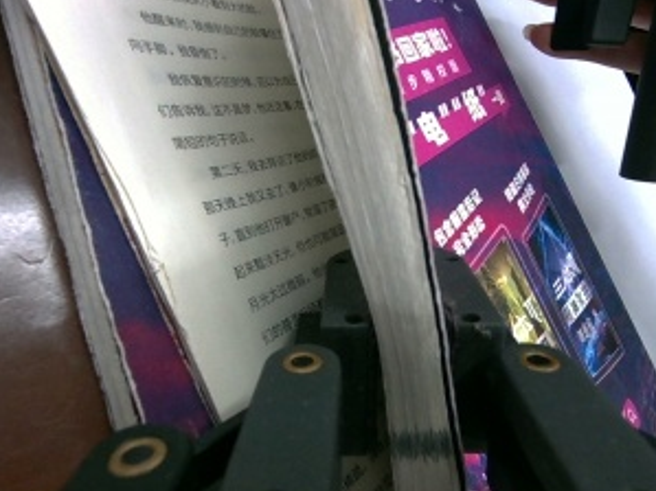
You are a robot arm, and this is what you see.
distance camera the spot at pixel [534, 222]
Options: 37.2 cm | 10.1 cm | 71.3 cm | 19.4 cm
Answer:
19.4 cm
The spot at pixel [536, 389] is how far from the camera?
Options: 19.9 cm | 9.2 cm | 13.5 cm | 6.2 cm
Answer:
6.2 cm
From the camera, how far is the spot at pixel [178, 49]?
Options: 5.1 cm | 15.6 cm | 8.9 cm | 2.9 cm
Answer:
8.9 cm
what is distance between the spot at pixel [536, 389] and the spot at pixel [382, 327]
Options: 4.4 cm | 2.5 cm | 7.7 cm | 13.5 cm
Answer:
2.5 cm
